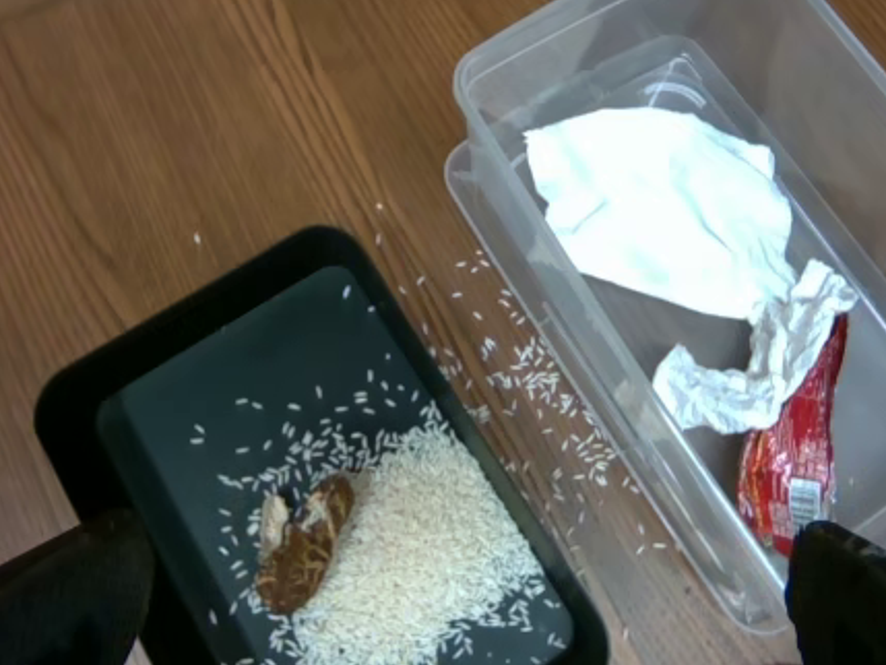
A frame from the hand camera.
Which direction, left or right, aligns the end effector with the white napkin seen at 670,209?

right

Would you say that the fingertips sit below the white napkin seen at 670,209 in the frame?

yes

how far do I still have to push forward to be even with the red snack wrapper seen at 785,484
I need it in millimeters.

approximately 199 millimeters

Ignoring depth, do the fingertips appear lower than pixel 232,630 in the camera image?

no

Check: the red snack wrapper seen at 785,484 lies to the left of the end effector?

no

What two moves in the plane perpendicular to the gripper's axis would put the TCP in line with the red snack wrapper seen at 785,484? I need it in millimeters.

right: 161 millimeters / down: 158 millimeters

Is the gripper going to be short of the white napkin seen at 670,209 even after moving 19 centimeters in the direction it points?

yes

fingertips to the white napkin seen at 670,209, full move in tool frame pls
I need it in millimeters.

right: 114 millimeters / down: 46 millimeters / forward: 306 millimeters

